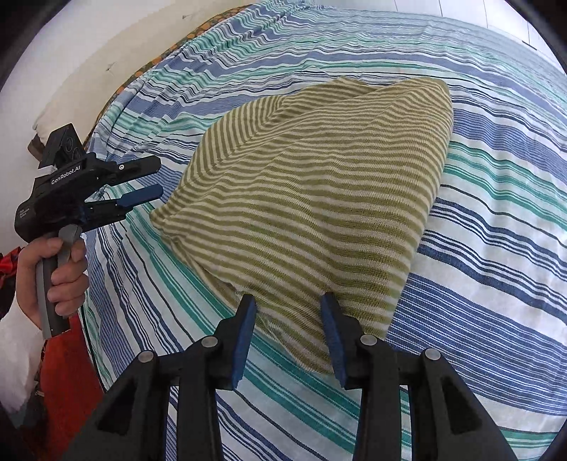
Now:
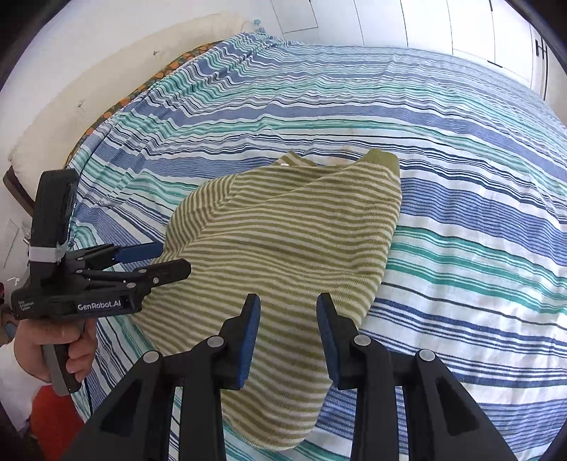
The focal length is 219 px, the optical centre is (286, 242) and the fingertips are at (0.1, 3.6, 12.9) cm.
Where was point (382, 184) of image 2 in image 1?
[435, 92]
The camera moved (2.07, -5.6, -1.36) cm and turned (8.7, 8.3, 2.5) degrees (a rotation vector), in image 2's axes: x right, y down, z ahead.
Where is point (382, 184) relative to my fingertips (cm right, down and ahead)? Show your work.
Match in image 1: (435, 92)
Lens distortion: too large to triangulate
Depth: about 18.7 cm
Right of the camera: about 9.1 cm
Down from the camera: about -5.5 cm
From the fingertips = (right, down, depth) - fingertips = (9.1, -5.5, 18.7) - (0.1, 3.6, 12.9) = (9.0, -9.1, 5.8) cm
Would closing now pinch that exact spot? no
